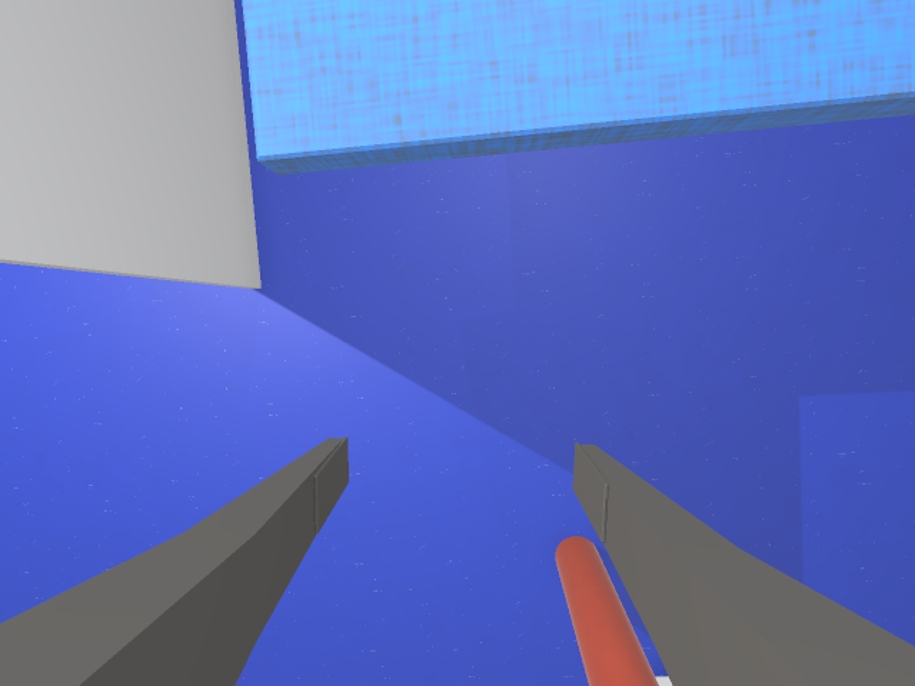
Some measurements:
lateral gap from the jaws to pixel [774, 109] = 16.4 cm right.
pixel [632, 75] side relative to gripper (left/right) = Right.
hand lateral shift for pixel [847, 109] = 20.7 cm right.
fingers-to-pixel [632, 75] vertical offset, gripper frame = 16.7 cm up.
